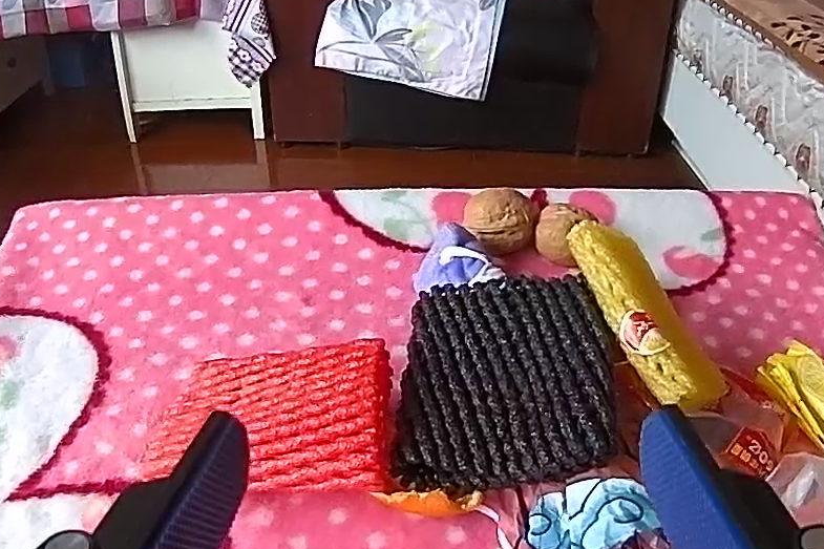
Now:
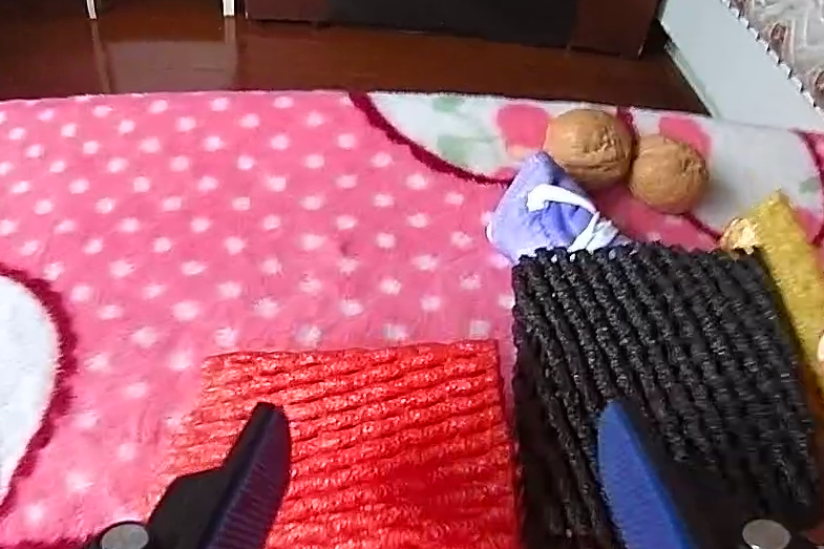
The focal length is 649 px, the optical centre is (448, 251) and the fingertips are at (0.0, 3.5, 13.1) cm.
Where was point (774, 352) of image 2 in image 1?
[589, 339]
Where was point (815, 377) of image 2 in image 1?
[626, 356]
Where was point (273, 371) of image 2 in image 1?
[238, 366]
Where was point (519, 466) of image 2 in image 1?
[392, 422]
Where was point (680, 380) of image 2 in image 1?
[520, 365]
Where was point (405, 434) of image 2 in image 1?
[317, 403]
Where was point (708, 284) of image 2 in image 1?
[550, 299]
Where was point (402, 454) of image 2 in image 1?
[315, 416]
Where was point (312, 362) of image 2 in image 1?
[263, 360]
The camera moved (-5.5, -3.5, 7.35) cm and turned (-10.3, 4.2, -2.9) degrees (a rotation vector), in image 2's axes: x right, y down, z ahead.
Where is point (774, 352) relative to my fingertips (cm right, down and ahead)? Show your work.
In image 1: (589, 339)
Lens distortion: too large to triangulate
Depth by eye ≈ 15.5 cm
Right of the camera ≈ 8.6 cm
Down from the camera ≈ 2.7 cm
From the fingertips = (right, down, depth) - fingertips = (8.6, 2.7, 15.5) - (0.0, 3.5, 13.1) = (8.6, -0.8, 2.4) cm
Between the fingers? no
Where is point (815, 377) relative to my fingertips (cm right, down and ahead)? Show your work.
In image 1: (626, 356)
Lens distortion: too large to triangulate
Depth by eye ≈ 15.5 cm
Right of the camera ≈ 10.0 cm
Down from the camera ≈ 3.5 cm
From the fingertips = (right, down, depth) - fingertips = (10.0, 3.5, 15.5) - (0.0, 3.5, 13.1) = (10.0, 0.0, 2.4) cm
Between the fingers? no
